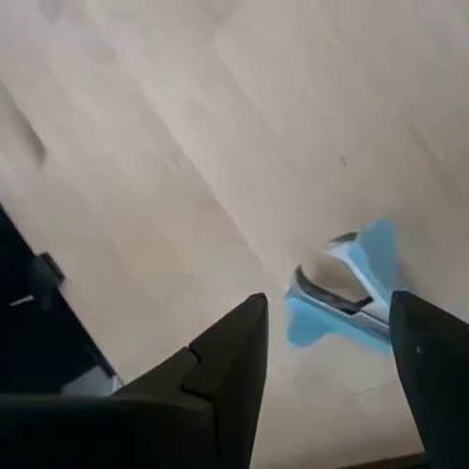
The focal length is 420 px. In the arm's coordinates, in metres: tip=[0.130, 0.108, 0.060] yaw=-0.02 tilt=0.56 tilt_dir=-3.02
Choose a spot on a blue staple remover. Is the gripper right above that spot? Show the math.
Blue staple remover: at (381, 258)
Where the gripper would land: (406, 225)
Gap right in the picture ≈ -0.005 m
Gap up in the picture ≈ -0.010 m
Picture right, in the arm's axes = (cos(yaw), sin(yaw)) = (cos(-0.02), sin(-0.02)) = (1.000, -0.020)
Picture up, in the arm's axes = (-sin(yaw), cos(yaw)) = (0.020, 1.000)
Move = gap right * picture right + gap up * picture up = -0.005 * (1.000, -0.020) + (-0.010) * (0.020, 1.000) = (-0.005, -0.010) m
Target = tip + move = (0.130, 0.108) + (-0.005, -0.010) = (0.125, 0.098) m
Distance to move = sqrt((-0.005)^2 + (-0.010)^2) = 0.011 m
Lined up (within 0.02 m)? 0.011 < 0.02, so yes
